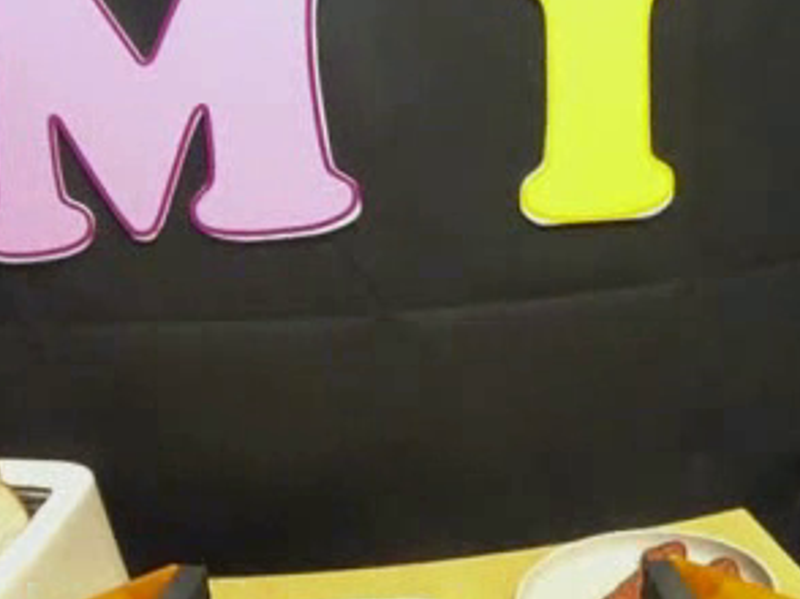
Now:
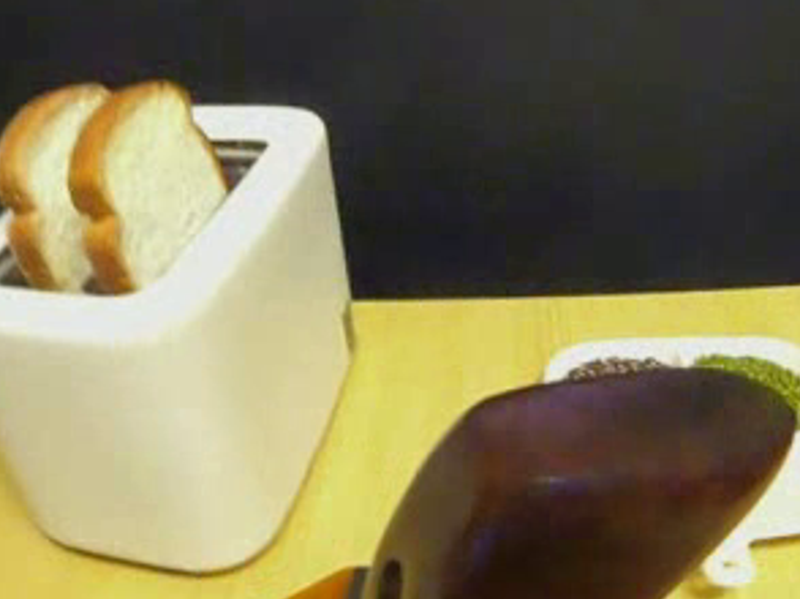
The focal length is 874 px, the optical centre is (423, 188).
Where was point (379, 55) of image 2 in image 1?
[141, 414]
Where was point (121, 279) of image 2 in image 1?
out of view
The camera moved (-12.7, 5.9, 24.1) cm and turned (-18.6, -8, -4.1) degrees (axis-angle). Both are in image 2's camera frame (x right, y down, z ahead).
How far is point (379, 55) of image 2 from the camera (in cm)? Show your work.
In image 1: (141, 414)
Lens distortion: too large to triangulate
Depth by eye ≈ 59.4 cm
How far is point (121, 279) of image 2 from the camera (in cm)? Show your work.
In image 1: out of view, so can't triangulate
Depth by eye ≈ 31.5 cm
